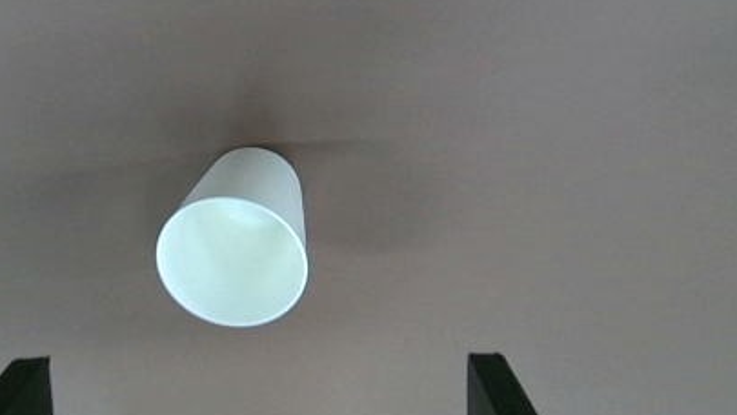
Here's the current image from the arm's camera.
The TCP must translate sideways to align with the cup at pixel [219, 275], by 3.3 centimeters left.
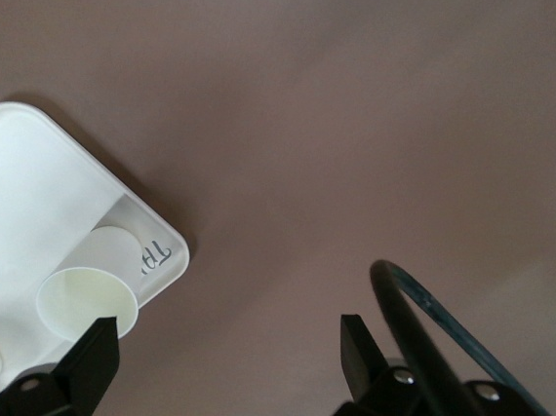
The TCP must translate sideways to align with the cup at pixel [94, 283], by 12.0 centimeters left.
